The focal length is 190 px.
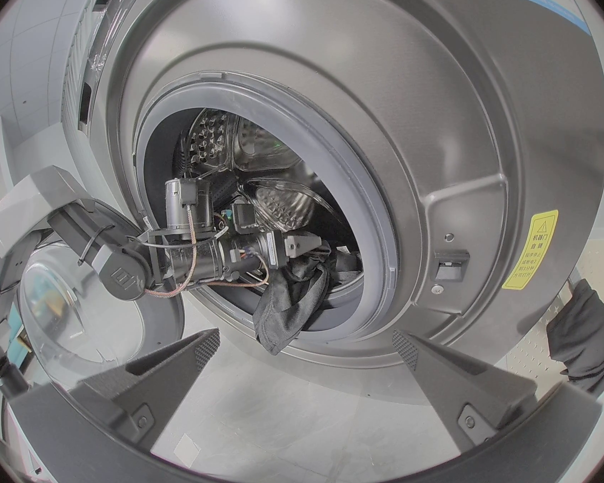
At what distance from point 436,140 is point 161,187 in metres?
0.291

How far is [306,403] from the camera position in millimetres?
399

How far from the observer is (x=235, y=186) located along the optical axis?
19.58 inches

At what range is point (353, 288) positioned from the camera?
0.239m

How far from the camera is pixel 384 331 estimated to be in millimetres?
161

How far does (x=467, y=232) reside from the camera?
77mm

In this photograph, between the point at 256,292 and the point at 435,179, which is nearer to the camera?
the point at 435,179

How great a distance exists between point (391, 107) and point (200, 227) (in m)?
0.200

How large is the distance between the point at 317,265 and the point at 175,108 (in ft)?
0.834

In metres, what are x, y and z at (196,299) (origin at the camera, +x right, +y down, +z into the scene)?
(-0.223, 0.123, 0.351)

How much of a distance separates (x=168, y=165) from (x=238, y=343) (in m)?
0.496

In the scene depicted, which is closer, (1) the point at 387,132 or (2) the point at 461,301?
(1) the point at 387,132

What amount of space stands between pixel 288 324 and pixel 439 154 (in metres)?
0.251

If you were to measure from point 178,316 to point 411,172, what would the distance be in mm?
427

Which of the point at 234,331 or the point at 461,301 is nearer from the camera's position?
the point at 461,301

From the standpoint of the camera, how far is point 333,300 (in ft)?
0.844

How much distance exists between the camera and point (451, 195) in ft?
0.238

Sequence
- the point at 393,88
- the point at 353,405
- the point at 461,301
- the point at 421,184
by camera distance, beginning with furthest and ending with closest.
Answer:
the point at 353,405 → the point at 461,301 → the point at 421,184 → the point at 393,88

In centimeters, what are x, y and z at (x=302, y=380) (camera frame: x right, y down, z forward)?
(0.0, 39.9, 45.8)

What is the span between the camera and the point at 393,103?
0.062m

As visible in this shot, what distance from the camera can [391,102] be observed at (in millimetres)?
62

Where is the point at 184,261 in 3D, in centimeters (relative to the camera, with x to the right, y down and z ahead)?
(-12.8, 2.2, 18.0)

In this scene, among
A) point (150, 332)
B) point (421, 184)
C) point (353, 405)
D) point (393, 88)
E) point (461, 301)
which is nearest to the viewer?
point (393, 88)
